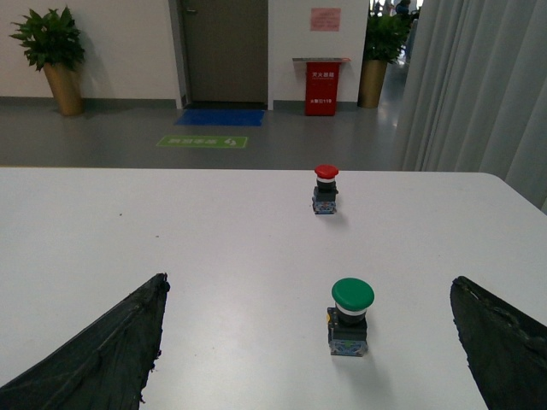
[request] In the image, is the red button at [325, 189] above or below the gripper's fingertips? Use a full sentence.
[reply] In the image, the red button at [325, 189] is above the gripper's fingertips.
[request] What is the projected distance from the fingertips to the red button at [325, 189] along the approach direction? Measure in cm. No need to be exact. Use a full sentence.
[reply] In the gripper's forward direction, the gap from the tips to the red button at [325, 189] measures 41 cm.
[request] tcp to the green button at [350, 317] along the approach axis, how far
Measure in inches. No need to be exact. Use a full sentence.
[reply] To be level with the green button at [350, 317], the gripper must still advance 5 in.
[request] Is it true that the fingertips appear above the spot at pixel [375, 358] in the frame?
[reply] Yes.
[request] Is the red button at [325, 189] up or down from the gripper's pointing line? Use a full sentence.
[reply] For pointing at the red button at [325, 189], the required vertical shift in the end effector's frame is down.
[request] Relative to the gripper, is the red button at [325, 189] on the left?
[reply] No
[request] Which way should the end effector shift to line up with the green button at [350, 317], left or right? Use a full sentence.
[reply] To bring the tool in line with the green button at [350, 317], nudge it right.
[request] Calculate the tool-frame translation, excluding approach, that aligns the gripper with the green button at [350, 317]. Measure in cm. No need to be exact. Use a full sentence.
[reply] Aligning the claw with the green button at [350, 317] in the gripper frame takes 6 cm to the right and 16 cm down.
